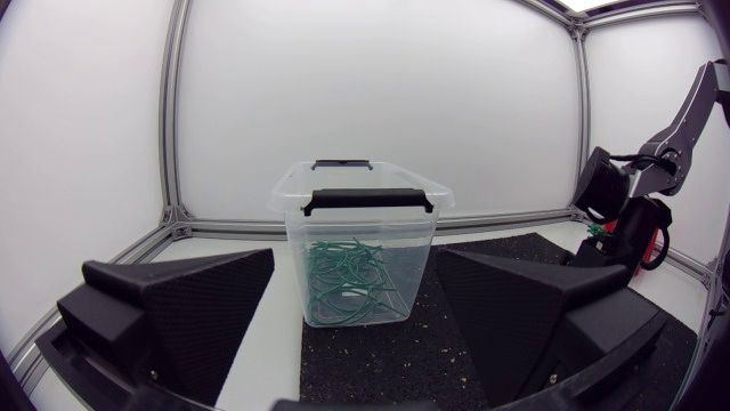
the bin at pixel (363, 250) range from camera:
258 mm.
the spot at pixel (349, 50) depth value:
563 mm.
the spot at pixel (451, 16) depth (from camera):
569 mm.
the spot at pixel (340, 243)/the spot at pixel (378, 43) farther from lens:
The spot at pixel (378, 43).
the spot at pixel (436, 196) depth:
243 mm.
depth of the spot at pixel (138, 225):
422 mm.
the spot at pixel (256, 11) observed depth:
512 mm.
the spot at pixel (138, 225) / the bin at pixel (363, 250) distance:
515 mm.
